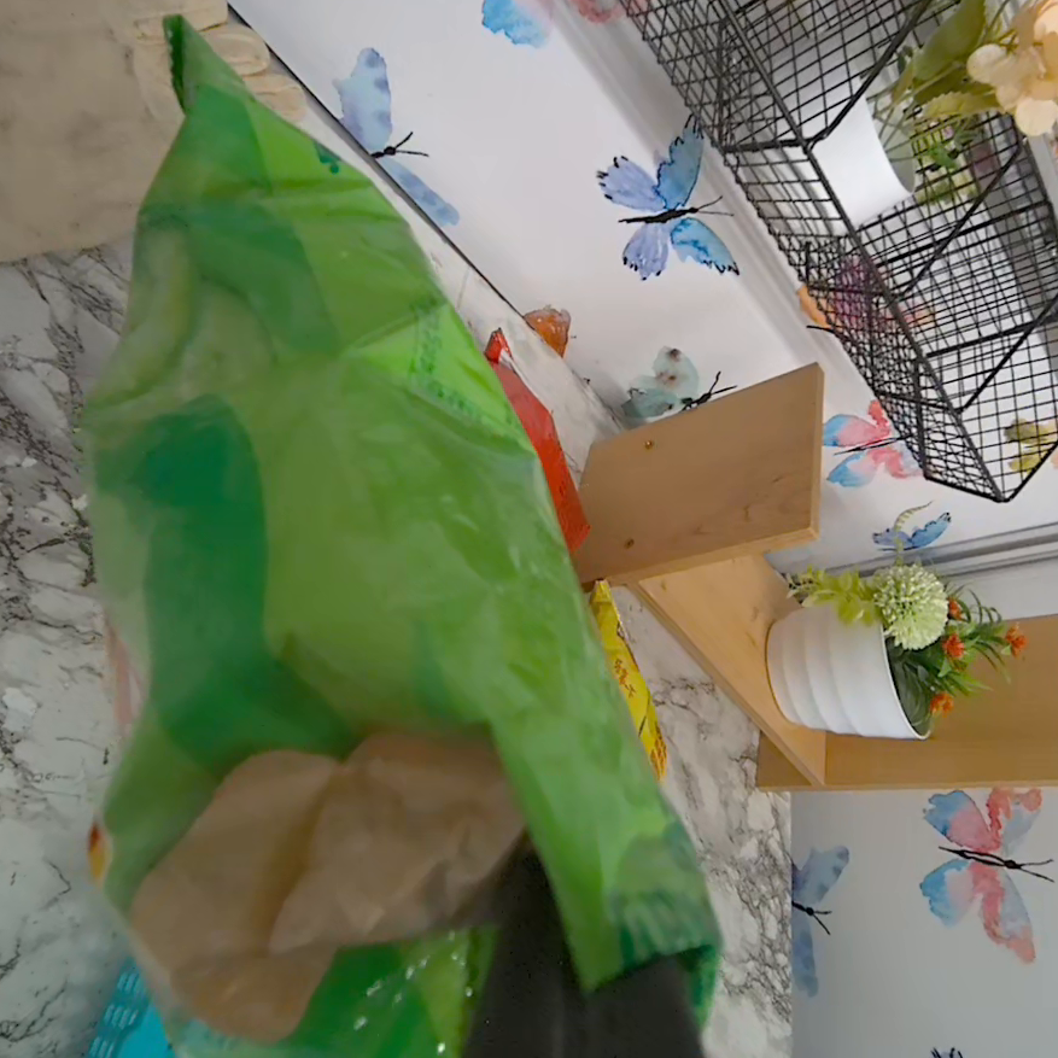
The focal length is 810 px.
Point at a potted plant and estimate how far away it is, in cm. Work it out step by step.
Location: (887, 637)
Opposite edges: (886, 738), (905, 562)
Apparent span = √((905 − 886)² + (738 − 562)²) = 177 px
True span ≈ 14.1 cm
Depth = focal length × true span / apparent span = 810 × 14.1 / 177 = 64.5 cm
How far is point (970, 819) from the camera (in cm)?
83.2
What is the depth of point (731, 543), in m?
0.558
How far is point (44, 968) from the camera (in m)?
0.332
